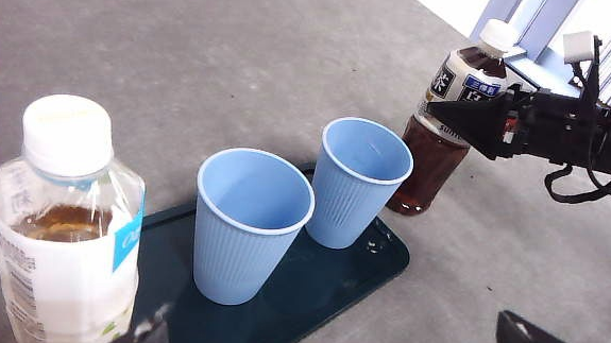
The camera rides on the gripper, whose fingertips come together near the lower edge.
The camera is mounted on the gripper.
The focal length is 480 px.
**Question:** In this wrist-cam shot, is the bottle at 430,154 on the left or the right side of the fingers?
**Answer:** Right

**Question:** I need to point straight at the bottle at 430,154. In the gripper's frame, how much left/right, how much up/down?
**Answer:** Right 9.9 cm, down 4.7 cm

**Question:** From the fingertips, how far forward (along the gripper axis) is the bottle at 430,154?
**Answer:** About 38.0 cm

